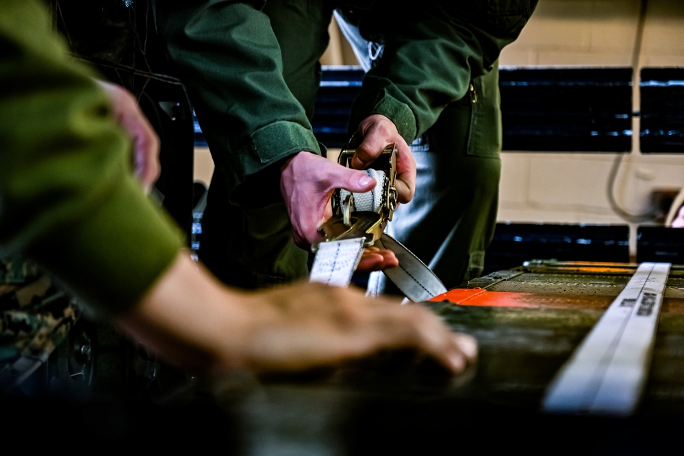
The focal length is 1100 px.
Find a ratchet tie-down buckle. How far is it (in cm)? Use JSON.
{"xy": [365, 204], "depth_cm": 125.4}
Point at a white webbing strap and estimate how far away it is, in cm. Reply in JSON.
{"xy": [613, 352], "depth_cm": 89.1}
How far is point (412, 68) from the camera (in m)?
1.517
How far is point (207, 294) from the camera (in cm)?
80.9
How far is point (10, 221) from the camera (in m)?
0.755
